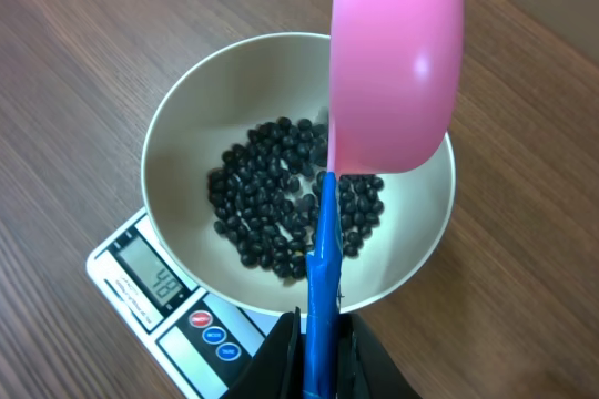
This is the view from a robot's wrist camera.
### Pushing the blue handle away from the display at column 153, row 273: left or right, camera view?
Right

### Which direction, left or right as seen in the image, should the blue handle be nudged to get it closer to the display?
Left

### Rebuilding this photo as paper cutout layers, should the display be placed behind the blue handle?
Yes

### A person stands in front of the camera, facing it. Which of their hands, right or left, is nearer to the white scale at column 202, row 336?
Right

